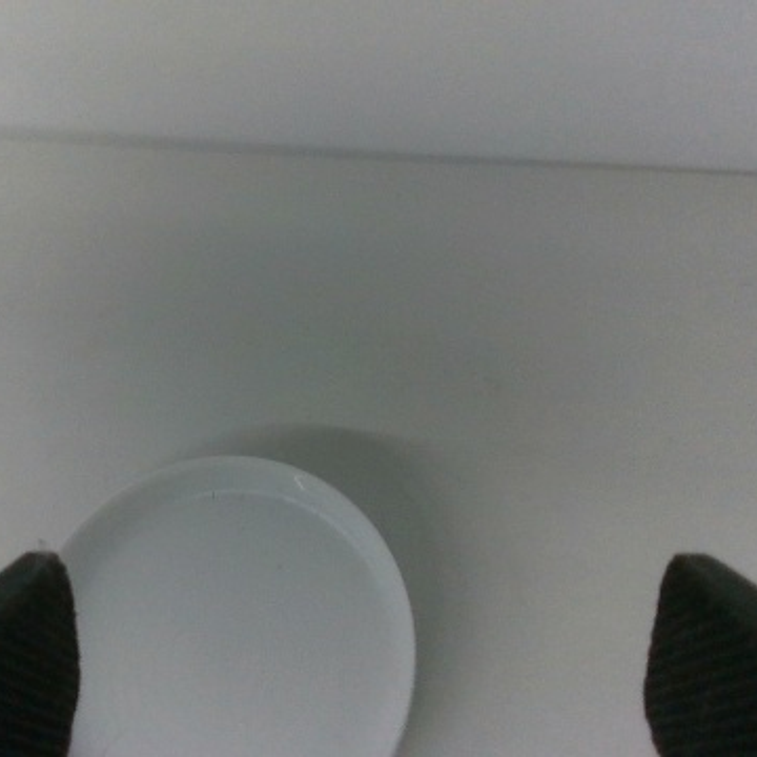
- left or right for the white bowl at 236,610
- left
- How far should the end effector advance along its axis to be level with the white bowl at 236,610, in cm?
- ~27.5 cm
